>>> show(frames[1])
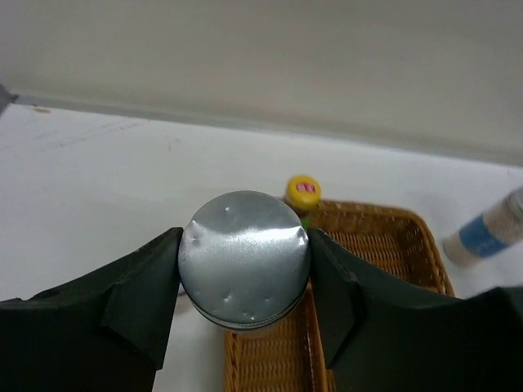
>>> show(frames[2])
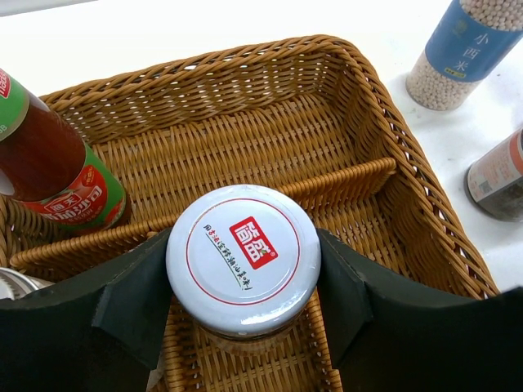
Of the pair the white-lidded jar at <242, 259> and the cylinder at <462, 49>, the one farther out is the cylinder.
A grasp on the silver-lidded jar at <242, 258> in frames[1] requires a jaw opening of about 5.6 cm.
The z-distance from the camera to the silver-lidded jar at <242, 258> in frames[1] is 13.7 cm.
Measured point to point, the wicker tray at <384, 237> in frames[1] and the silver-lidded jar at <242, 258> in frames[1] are 42.2 cm apart.
